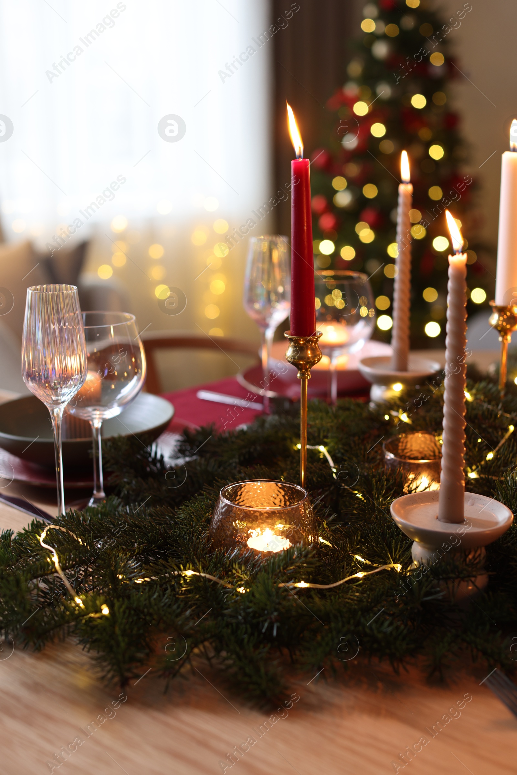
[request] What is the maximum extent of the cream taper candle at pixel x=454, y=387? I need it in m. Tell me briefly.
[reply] My estimate is 0.280 meters.
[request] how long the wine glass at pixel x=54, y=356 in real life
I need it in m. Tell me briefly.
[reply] Around 0.246 meters, longest side.
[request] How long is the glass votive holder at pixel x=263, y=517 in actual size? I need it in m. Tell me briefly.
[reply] Estimated 0.098 meters.
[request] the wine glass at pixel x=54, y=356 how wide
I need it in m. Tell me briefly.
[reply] Looks like 0.069 meters.
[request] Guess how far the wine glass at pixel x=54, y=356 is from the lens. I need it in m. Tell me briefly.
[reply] Approximately 1.163 meters.
